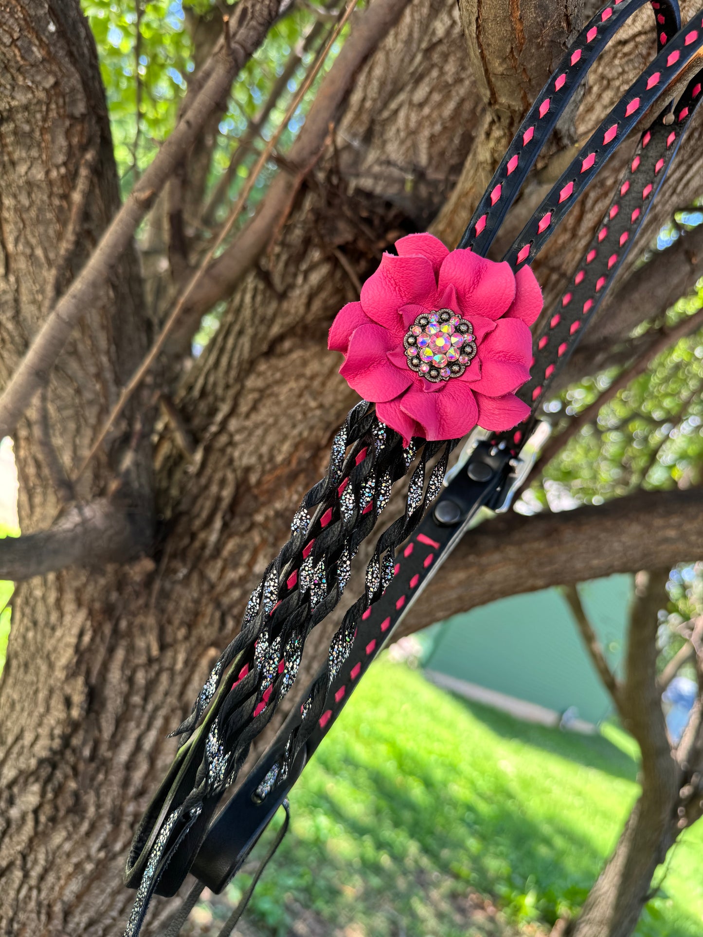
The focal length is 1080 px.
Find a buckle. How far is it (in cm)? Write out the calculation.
Position in the image: (521, 467)
Opposite edges: (496, 513), (546, 422)
Apparent size = sqrt((546 - 496)^2 + (513 - 422)^2) = 104 px
Physical size ≈ 4.4 cm
Distance from the camera = focal length * physical size / apparent size = 1080 * 4.4 / 104 = 45.7 cm
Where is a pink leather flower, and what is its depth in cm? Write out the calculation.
Position in the image: (441, 339)
Opposite edges: (332, 328), (531, 350)
Apparent size = sqrt((531 - 332)^2 + (350 - 328)^2) = 200 px
Physical size ≈ 7.4 cm
Distance from the camera = focal length * physical size / apparent size = 1080 * 7.4 / 200 = 40.0 cm
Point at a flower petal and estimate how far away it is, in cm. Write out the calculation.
Position in the image: (397, 290)
Opposite edges: (369, 318), (427, 259)
Apparent size = sqrt((427 - 369)^2 + (318 - 259)^2) = 83 px
Physical size ≈ 3.1 cm
Distance from the camera = focal length * physical size / apparent size = 1080 * 3.1 / 83 = 40.3 cm
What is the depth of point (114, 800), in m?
0.646
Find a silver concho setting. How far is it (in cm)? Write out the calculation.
Position in the image: (440, 345)
Opposite edges: (410, 369), (469, 321)
Apparent size = sqrt((469 - 410)^2 + (369 - 321)^2) = 76 px
Physical size ≈ 2.8 cm
Distance from the camera = focal length * physical size / apparent size = 1080 * 2.8 / 76 = 39.8 cm
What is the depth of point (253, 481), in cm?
68.0
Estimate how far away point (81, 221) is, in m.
0.622
